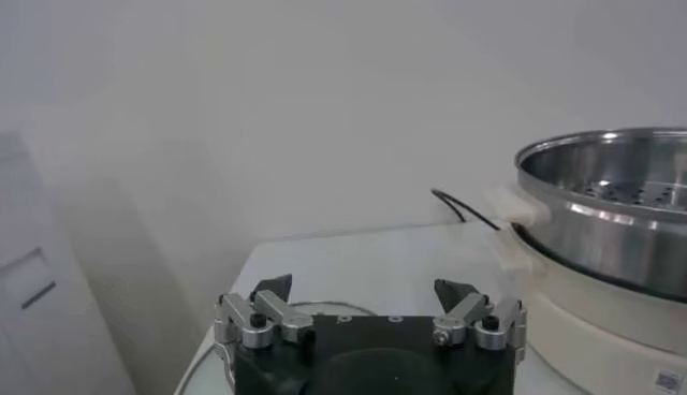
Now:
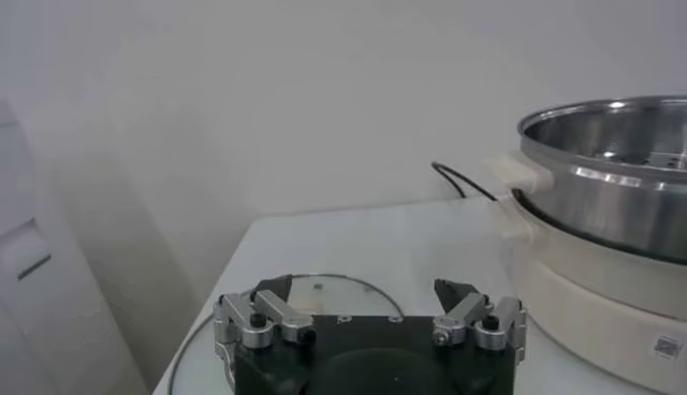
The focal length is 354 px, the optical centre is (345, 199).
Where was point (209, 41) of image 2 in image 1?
[214, 72]
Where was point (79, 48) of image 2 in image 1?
[88, 79]
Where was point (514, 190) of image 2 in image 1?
[513, 224]
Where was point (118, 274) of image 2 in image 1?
[119, 298]
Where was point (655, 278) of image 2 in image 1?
[652, 313]
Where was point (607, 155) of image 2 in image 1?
[601, 183]
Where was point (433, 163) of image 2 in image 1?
[432, 190]
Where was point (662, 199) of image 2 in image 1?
[656, 237]
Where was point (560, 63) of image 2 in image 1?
[555, 92]
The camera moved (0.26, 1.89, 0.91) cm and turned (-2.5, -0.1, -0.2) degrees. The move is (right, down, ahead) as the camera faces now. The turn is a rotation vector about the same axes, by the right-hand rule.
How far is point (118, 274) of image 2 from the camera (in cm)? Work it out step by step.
In image 1: (119, 298)
Lens distortion: small
Corrected for the turn = (119, 298) rotated by (2.5, 0.1, 0.2) degrees = (122, 281)
Parallax in y = 281 - 274 = 7 px, too small to triangulate
Estimated depth ≈ 83.2 cm
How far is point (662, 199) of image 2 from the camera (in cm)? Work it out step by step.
In image 1: (656, 237)
Lens distortion: small
Corrected for the turn = (656, 237) rotated by (2.5, 0.1, 0.2) degrees = (656, 223)
Parallax in y = 223 - 199 = 24 px
Pixels from centre = 223 - 199 = 24 px
Depth = (focal length × move down - pixels from centre × move ahead) / parallax = (354 × 1.89 - 24 × 0.91) / 24 = (669.06 - 21.84) / 24 = 647.22 / 24 = 27.0 cm
